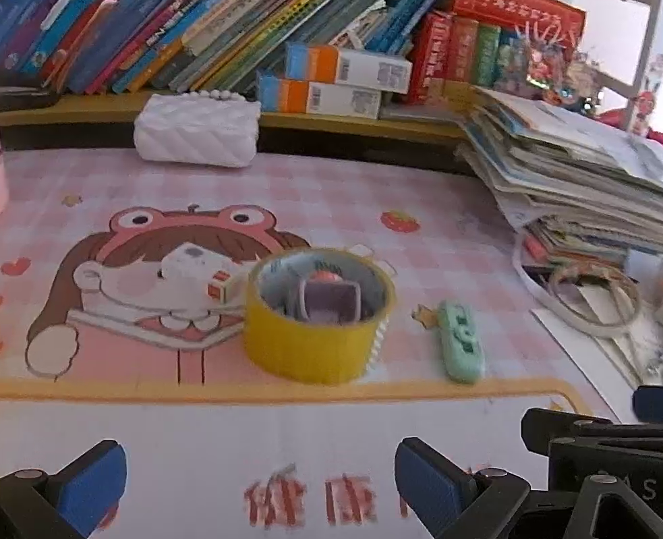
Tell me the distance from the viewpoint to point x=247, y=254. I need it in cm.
~38.2cm.
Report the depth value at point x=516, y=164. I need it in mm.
~420mm.
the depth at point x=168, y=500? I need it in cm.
~20.5cm.
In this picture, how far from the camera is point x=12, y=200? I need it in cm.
~40.4cm.
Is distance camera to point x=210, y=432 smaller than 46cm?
Yes.
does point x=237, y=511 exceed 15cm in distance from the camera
Yes.
